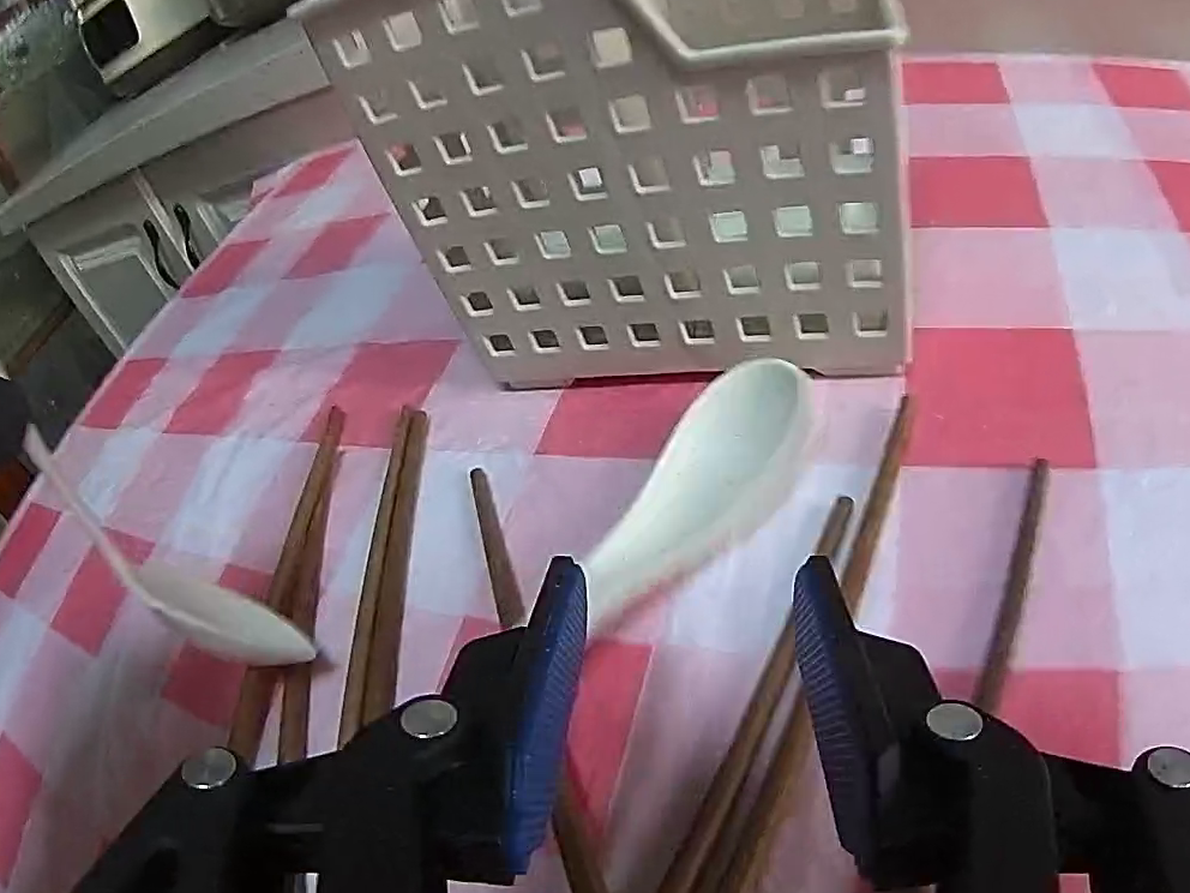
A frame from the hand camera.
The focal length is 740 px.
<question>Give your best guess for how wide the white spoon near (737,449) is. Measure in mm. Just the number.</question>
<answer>31</answer>
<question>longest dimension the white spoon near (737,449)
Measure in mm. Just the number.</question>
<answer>81</answer>
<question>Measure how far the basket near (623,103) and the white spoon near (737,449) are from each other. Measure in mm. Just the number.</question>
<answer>96</answer>
